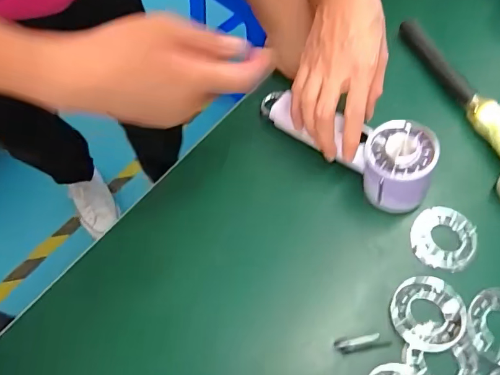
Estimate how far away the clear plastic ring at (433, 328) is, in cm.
35.1
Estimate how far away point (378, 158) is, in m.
0.396
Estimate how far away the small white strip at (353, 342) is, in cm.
34.3
